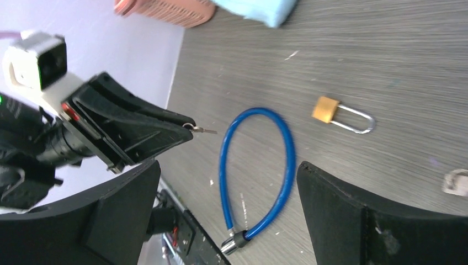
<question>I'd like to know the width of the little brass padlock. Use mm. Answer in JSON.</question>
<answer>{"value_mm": 26}</answer>
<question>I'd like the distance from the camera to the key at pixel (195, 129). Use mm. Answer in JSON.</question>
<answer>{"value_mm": 275}</answer>
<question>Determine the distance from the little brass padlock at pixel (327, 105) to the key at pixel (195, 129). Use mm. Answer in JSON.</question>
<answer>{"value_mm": 166}</answer>
